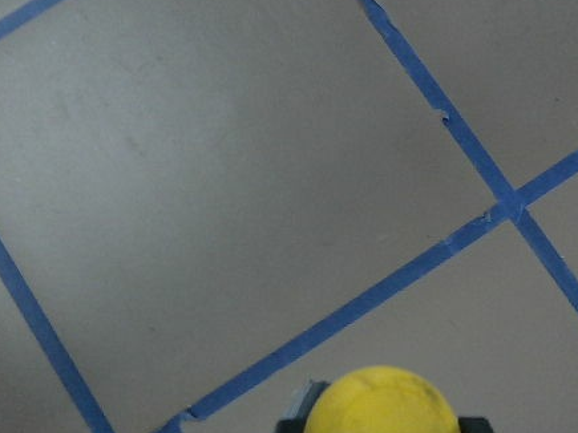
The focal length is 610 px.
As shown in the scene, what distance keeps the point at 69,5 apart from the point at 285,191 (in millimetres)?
164

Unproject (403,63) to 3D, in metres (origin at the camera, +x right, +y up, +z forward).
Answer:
(0.062, 0.084, 0.332)

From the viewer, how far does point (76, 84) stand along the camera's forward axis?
1.160 feet

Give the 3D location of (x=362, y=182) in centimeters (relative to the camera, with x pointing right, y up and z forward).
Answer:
(3.9, 1.8, 32.6)

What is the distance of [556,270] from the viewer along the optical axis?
307 mm

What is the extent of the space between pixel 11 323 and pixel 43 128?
0.352 feet

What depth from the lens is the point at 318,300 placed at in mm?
320

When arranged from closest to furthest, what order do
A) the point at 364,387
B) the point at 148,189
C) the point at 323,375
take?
the point at 364,387
the point at 323,375
the point at 148,189

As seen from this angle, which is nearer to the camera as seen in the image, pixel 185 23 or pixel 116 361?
pixel 116 361

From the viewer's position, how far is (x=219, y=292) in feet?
1.07

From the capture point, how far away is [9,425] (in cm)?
33.1

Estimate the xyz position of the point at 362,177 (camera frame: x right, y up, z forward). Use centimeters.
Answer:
(3.9, 2.1, 32.6)

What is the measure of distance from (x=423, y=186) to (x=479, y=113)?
0.05 metres

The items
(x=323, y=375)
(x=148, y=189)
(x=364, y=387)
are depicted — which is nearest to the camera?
(x=364, y=387)

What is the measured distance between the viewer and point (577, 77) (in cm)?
31.9

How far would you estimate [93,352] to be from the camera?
331mm

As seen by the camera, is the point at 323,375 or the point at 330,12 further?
the point at 330,12

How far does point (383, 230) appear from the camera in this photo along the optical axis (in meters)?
0.32

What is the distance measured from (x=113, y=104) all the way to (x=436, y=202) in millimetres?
185

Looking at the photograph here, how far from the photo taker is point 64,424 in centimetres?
32.8

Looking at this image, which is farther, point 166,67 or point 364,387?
point 166,67

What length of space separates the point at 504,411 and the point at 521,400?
0.01m

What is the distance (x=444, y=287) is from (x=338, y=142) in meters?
0.10
